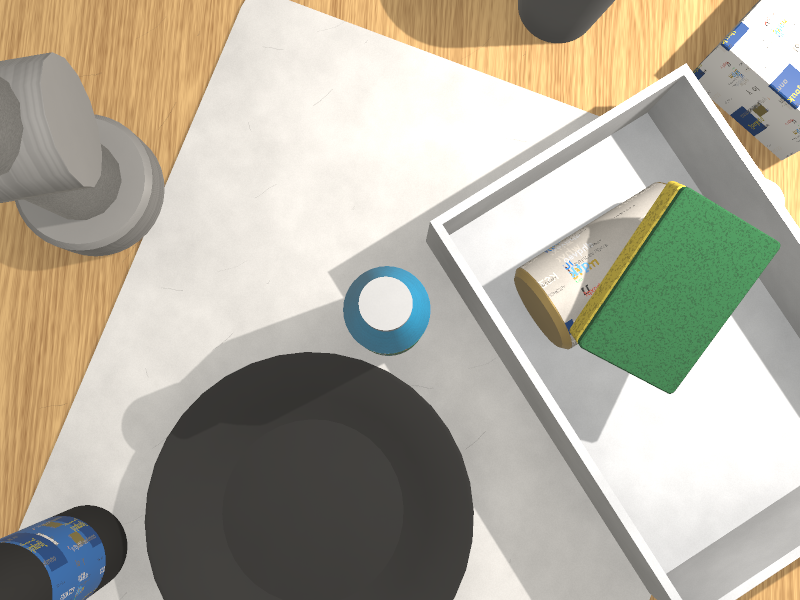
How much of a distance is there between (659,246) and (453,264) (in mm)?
129

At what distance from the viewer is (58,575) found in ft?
1.39

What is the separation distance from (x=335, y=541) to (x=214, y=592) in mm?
90

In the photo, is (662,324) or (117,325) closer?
(662,324)

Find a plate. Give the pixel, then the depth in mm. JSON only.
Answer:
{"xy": [309, 489], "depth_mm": 529}

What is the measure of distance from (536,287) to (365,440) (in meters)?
0.17

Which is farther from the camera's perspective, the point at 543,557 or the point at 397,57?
the point at 397,57

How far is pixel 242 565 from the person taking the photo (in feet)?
1.72

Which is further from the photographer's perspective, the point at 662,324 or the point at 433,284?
the point at 433,284

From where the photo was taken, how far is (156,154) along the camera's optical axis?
55.9cm

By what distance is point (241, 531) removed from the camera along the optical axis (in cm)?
52.7

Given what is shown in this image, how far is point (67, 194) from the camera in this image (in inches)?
18.16

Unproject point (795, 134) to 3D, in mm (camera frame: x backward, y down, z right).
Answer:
(-522, -117, 280)

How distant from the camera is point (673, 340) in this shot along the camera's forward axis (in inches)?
18.17

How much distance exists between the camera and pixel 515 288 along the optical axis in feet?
1.79

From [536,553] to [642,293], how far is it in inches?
8.22

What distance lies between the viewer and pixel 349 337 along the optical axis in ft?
1.78

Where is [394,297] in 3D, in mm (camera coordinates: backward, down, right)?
(-409, -1, -3)
